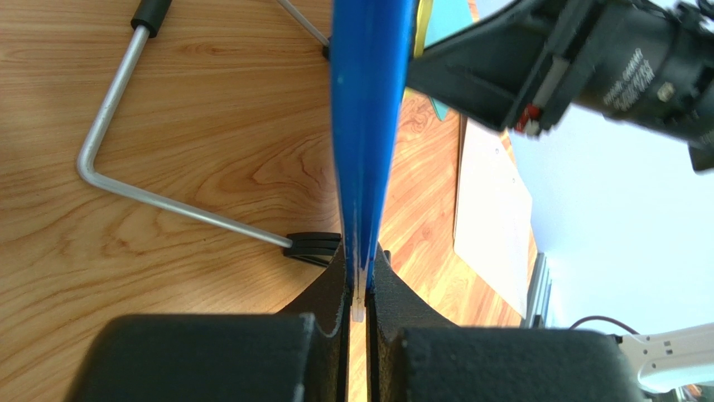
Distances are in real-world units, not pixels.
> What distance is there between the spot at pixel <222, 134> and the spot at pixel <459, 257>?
about 30.6 centimeters
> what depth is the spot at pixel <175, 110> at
about 16.4 centimeters
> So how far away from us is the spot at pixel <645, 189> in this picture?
about 66.2 centimeters
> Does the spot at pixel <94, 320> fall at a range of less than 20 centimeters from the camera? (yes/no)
yes
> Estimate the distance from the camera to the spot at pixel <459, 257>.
about 41.0 centimeters
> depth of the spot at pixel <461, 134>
about 47.7 centimeters
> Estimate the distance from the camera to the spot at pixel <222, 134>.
about 18.2 centimeters
